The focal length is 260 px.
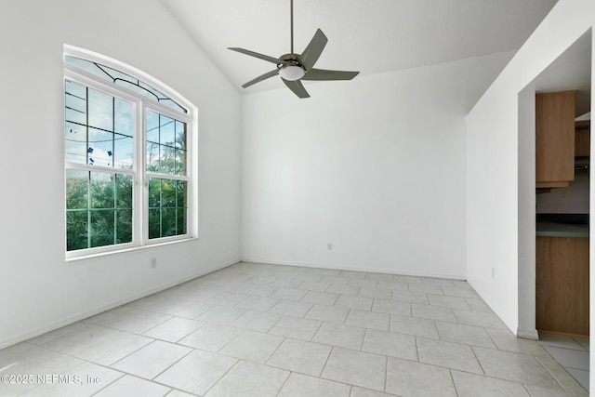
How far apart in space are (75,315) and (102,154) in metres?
1.65

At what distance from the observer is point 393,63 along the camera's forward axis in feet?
12.9

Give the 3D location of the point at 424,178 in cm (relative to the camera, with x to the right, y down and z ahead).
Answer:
(195, -31, 393)

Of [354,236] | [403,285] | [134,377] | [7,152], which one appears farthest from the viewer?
[354,236]

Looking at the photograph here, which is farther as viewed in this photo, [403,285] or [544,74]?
[403,285]

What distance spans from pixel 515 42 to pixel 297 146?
131 inches

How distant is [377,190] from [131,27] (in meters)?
3.91

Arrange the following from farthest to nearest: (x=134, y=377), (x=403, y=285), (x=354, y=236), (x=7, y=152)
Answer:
(x=354, y=236) > (x=403, y=285) > (x=7, y=152) > (x=134, y=377)

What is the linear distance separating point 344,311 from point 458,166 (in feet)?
8.96

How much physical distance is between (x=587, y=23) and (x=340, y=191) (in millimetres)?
3188

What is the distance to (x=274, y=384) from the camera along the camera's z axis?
1.59 metres

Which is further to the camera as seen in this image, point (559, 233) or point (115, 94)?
point (115, 94)

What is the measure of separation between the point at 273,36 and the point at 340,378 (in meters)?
3.99

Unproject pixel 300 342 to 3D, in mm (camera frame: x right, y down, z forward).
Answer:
(27, 1177, 2088)

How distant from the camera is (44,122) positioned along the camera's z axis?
7.33 ft

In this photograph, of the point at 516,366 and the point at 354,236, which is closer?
the point at 516,366

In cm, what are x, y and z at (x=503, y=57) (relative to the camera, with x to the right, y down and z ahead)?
(289, -198, 359)

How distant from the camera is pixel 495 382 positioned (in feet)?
5.24

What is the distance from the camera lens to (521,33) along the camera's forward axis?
3193 millimetres

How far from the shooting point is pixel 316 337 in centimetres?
216

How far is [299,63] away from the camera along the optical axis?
81.7 inches

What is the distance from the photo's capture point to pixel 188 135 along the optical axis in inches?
157

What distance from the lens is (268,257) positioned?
4.84 m
